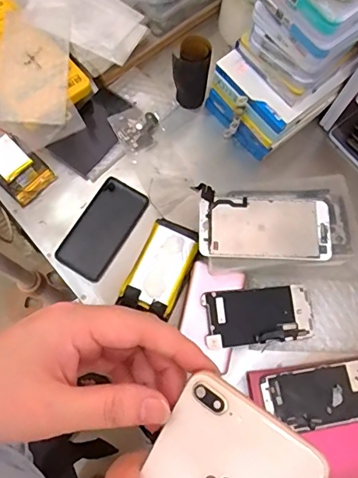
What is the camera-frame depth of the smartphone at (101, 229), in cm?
59.9
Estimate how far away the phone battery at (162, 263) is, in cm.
55.6
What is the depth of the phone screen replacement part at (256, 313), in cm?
54.6
